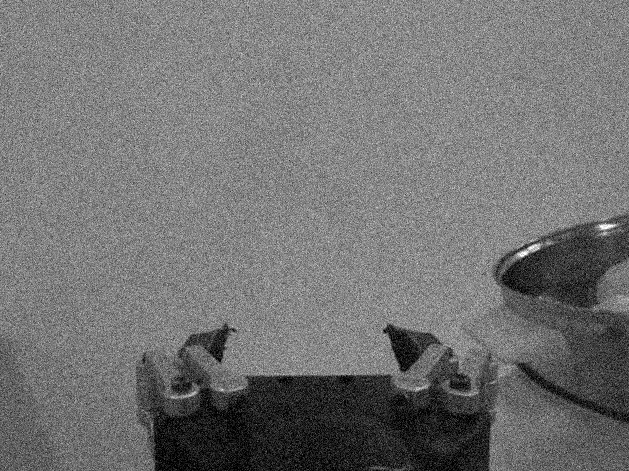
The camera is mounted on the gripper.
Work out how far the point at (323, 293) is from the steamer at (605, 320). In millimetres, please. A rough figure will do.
approximately 433 mm
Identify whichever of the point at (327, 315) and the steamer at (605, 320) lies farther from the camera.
the point at (327, 315)
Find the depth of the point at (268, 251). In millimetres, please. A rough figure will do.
approximately 643 mm
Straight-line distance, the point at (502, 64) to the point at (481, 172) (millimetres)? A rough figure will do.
approximately 159 mm
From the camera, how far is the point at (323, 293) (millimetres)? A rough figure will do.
approximately 665 mm
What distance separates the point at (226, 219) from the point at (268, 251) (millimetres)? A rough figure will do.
approximately 80 mm
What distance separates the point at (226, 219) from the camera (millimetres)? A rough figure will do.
approximately 626 mm
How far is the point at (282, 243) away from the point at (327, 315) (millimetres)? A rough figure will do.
approximately 137 mm
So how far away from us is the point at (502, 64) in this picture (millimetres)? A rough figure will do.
approximately 640 mm
